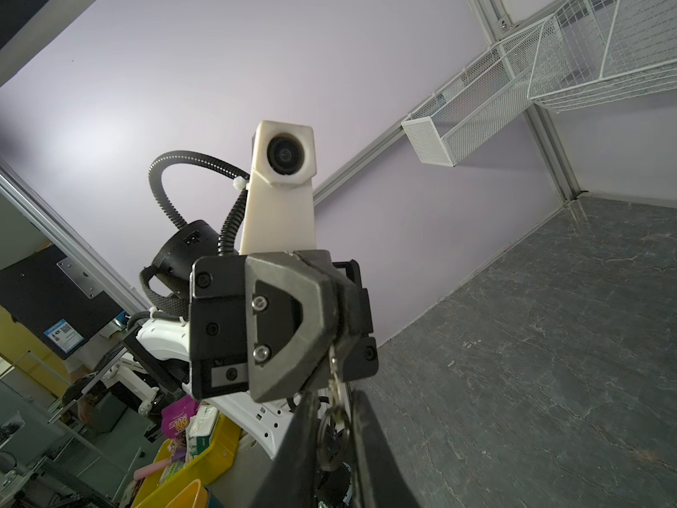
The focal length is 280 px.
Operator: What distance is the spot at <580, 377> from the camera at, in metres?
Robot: about 0.421m
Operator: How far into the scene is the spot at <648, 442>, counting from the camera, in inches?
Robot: about 13.2in
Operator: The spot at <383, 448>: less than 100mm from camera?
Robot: yes
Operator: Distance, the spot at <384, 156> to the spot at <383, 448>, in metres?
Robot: about 0.663m
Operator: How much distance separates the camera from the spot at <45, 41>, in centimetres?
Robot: about 53.5cm
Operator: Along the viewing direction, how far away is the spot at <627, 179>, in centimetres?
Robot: about 59.7cm
